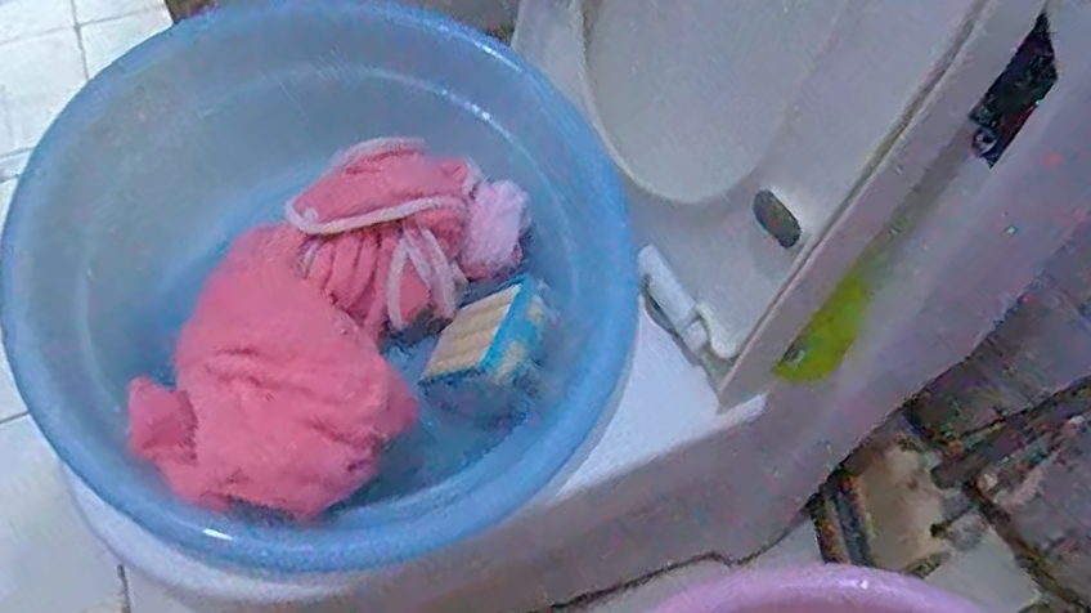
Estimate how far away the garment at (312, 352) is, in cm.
52.3
